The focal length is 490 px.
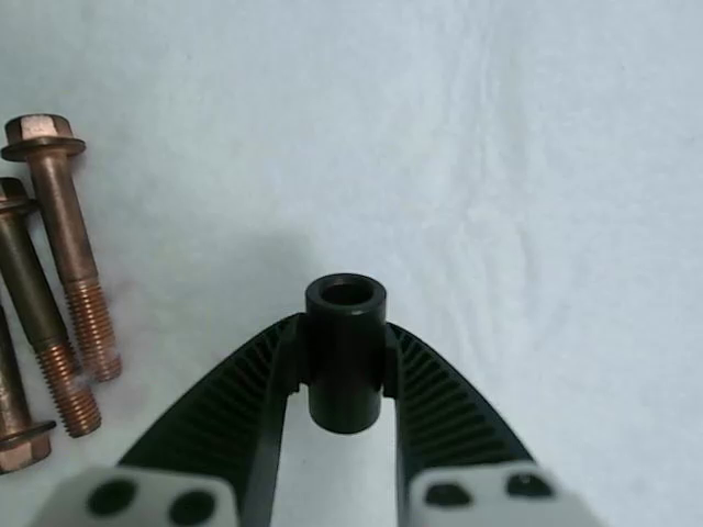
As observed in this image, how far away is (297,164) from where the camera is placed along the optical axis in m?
0.149

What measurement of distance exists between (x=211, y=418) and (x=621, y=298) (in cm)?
12.0

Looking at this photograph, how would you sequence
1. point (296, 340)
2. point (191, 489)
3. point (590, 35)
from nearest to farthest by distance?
point (191, 489)
point (296, 340)
point (590, 35)

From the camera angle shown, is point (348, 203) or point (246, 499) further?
point (348, 203)

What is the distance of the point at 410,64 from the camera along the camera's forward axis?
14.8 cm

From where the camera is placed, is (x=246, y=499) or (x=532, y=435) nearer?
(x=246, y=499)

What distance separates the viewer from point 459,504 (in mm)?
71

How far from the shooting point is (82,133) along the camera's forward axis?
14.9 cm

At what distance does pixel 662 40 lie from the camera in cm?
14.6

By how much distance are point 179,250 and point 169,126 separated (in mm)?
37

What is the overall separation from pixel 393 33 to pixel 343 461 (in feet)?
0.425

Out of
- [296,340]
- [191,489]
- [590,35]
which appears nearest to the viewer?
[191,489]

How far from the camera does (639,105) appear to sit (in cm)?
14.6

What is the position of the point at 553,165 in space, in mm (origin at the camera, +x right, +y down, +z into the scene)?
(57, -29, 147)

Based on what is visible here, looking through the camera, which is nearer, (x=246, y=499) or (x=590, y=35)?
(x=246, y=499)

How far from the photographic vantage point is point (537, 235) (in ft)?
0.485

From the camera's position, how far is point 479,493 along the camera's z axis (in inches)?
2.87

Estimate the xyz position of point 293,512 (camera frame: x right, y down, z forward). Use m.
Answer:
(-0.020, 0.075, 0.151)

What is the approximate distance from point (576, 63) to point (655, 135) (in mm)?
32

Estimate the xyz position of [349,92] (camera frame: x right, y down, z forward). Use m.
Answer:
(-0.003, -0.051, 0.148)

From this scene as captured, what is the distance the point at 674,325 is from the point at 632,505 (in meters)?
0.055

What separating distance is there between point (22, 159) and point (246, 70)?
67 mm

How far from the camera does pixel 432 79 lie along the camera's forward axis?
14.8 centimetres
